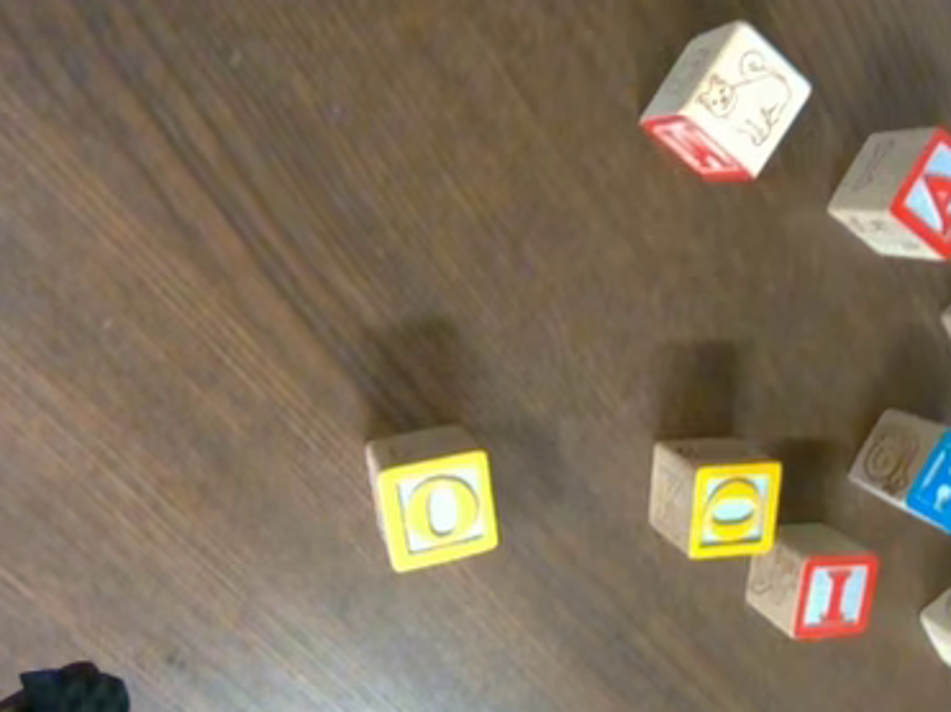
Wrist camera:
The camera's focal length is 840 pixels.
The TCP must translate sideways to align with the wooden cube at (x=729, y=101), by 5 cm to the right.
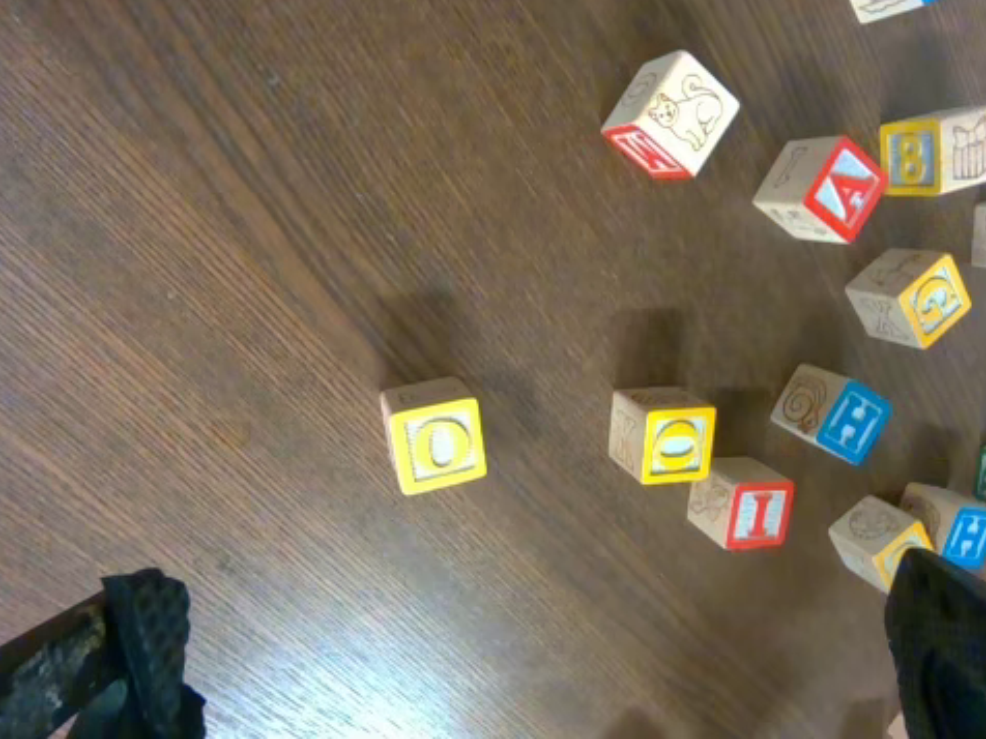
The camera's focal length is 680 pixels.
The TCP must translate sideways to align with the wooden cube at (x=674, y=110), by 5 cm to the right.
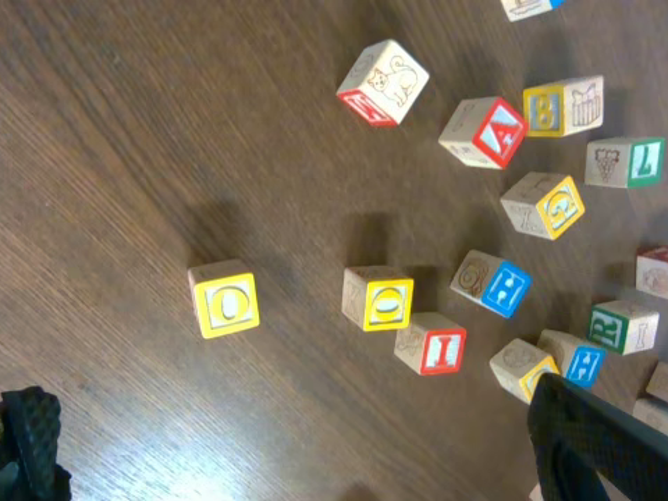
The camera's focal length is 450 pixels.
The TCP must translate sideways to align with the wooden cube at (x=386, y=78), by 5 cm to the right.
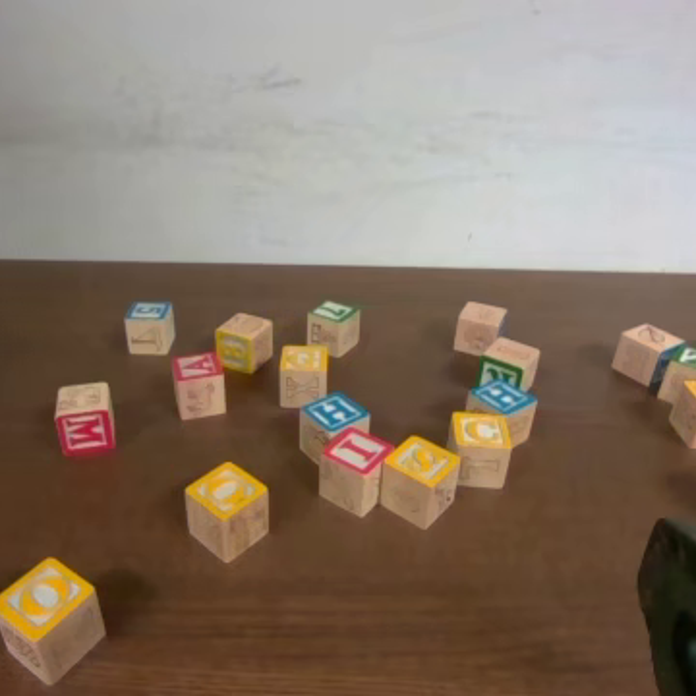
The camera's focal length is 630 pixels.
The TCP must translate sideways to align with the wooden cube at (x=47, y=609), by 10 cm to the left.
